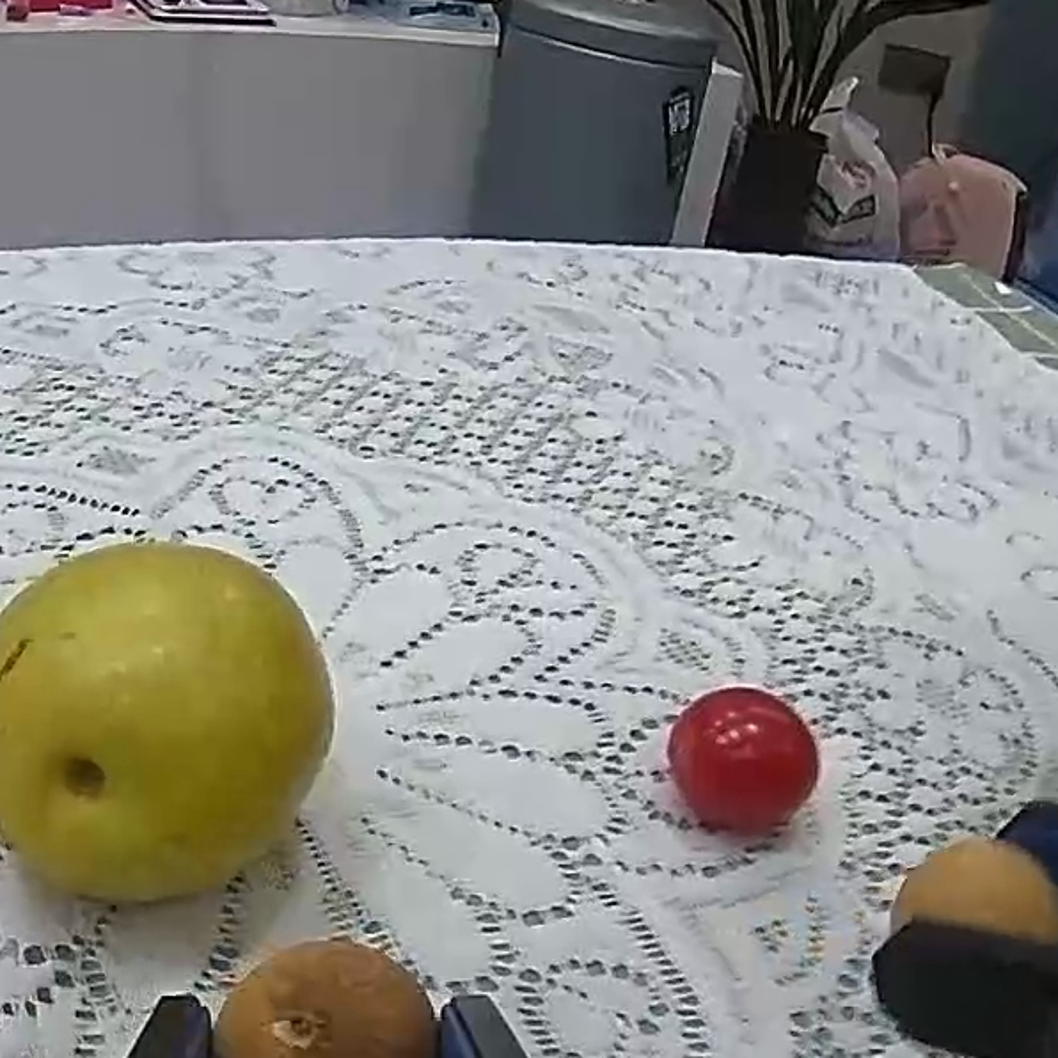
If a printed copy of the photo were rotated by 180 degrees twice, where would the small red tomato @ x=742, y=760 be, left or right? Right.
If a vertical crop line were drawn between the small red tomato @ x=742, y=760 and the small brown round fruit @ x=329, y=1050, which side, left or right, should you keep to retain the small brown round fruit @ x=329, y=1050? Left.
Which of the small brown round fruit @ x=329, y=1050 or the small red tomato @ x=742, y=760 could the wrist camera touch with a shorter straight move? The small brown round fruit.
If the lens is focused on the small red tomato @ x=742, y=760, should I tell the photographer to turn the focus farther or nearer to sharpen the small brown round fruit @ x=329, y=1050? Nearer.
